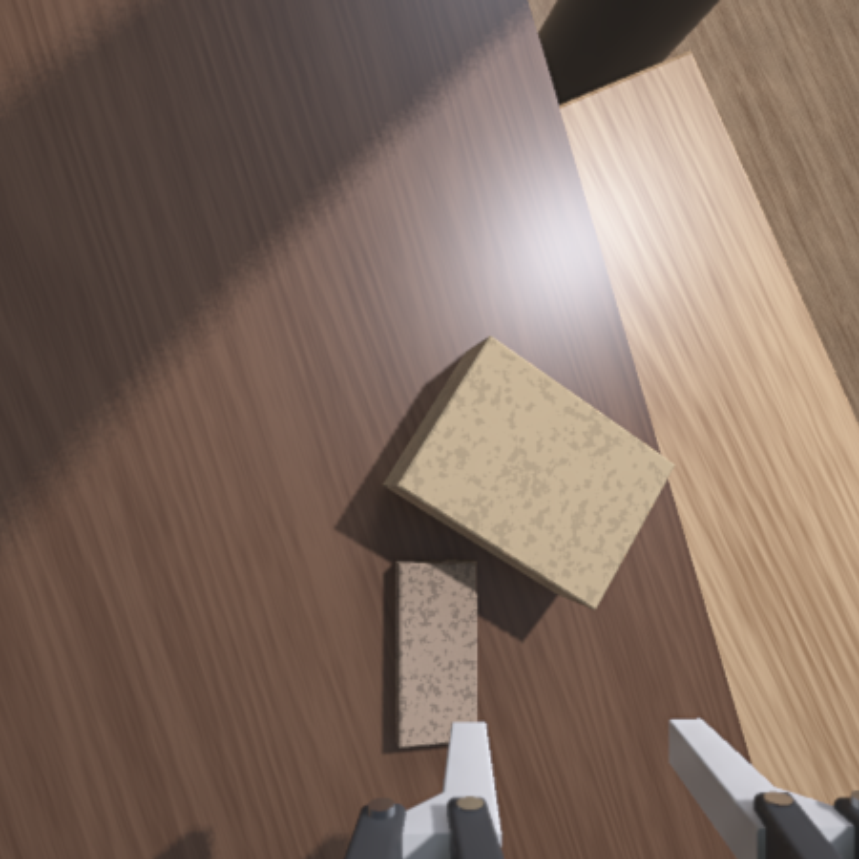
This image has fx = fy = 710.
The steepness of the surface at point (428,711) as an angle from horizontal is 0 deg.
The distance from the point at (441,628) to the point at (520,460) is 7.1 cm.
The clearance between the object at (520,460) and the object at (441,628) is 0.6 cm.
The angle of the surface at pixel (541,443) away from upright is 90 deg.
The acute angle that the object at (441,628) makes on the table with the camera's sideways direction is 90 deg.
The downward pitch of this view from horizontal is 77 deg.
